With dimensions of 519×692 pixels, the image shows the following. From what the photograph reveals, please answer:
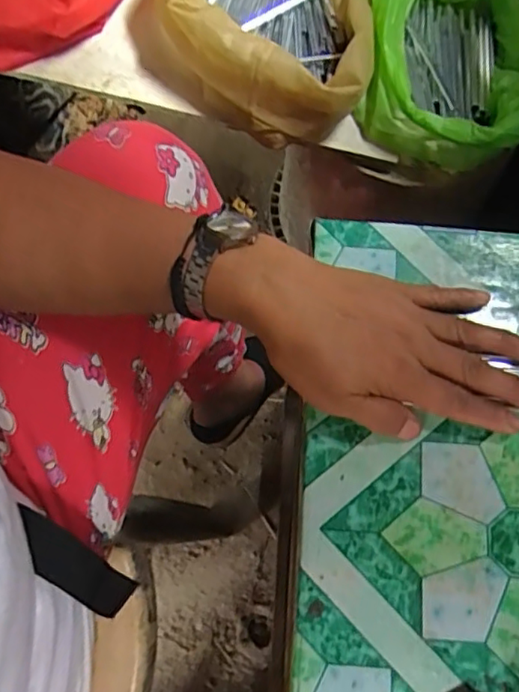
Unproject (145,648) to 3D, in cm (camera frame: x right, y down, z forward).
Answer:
(-9.8, 26.1, 51.2)

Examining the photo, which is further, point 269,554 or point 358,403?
point 269,554

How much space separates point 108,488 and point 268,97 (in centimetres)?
36.9

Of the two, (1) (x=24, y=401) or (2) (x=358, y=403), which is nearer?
(2) (x=358, y=403)

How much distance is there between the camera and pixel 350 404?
32.8 centimetres

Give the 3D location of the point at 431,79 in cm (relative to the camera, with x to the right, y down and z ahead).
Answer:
(17.5, -27.0, 60.0)

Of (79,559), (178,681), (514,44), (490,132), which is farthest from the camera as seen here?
(178,681)

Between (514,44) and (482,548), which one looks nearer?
(482,548)

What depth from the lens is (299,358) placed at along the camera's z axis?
0.324m

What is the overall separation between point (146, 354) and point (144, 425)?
63 mm

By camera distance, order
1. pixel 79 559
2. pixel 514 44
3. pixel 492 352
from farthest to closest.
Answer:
pixel 514 44
pixel 79 559
pixel 492 352

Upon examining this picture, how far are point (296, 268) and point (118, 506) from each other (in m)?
0.264

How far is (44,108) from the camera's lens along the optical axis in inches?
38.72

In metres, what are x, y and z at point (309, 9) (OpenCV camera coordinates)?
(0.052, -0.349, 0.619)

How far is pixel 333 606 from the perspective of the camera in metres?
0.330

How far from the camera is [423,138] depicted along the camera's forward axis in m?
0.563

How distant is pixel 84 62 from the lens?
603mm

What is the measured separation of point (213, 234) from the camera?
33.7cm

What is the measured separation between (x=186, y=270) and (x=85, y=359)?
0.130 metres

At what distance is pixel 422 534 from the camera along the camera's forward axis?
1.119 ft

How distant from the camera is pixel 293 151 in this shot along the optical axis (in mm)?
692

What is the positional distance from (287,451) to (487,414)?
558 mm

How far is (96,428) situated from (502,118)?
439 millimetres
